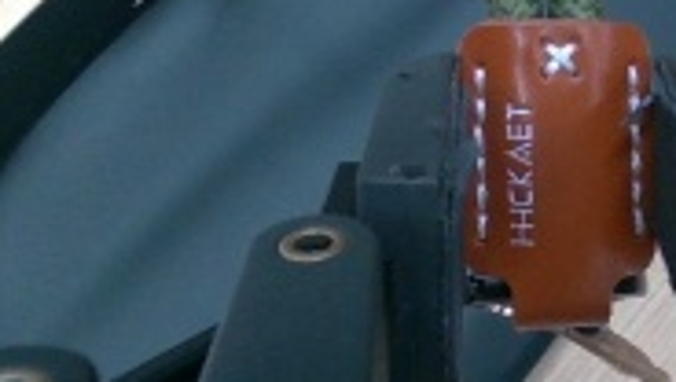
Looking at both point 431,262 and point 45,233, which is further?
point 45,233

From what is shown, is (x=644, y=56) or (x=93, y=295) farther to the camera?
(x=93, y=295)

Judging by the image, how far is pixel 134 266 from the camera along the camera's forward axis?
235 millimetres

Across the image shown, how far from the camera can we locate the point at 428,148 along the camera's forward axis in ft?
0.275

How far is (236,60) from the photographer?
0.795ft

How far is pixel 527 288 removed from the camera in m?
0.096

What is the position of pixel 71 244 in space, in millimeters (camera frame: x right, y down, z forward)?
(-70, 14, 238)

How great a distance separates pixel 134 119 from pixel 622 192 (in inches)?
6.90

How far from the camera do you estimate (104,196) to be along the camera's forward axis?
24.0cm

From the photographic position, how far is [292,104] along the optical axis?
238 mm

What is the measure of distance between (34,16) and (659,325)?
0.604 ft

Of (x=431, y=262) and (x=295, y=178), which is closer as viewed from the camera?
(x=431, y=262)

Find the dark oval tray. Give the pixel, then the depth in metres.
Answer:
(185, 119), 0.241 metres

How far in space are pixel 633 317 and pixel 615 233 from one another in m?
0.134

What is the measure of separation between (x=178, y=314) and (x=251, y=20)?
0.086 meters

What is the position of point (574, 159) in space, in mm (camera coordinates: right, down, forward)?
(29, -4, 94)

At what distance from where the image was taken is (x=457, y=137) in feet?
0.297

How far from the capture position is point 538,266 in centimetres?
9.6
